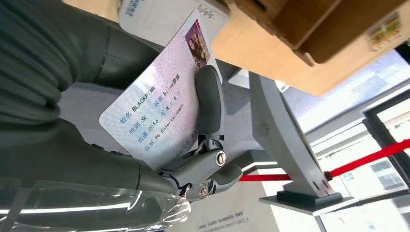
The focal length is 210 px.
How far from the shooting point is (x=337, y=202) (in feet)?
3.576
